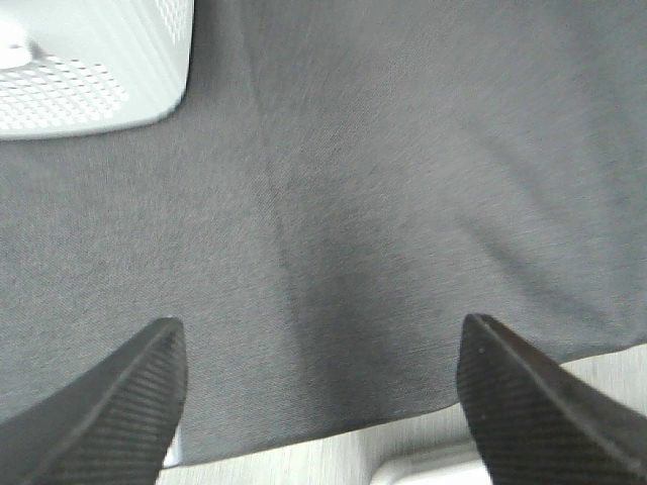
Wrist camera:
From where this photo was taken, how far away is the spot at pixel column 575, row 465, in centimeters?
I'd say 7.2 centimeters.
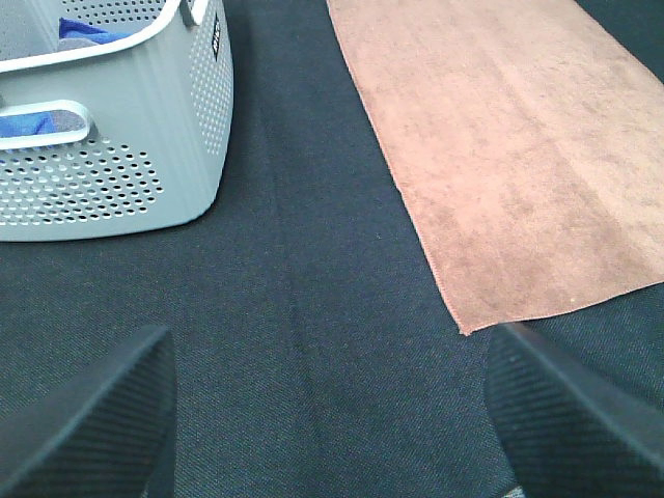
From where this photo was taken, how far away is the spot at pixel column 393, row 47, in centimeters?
I'd say 64.8 centimeters.
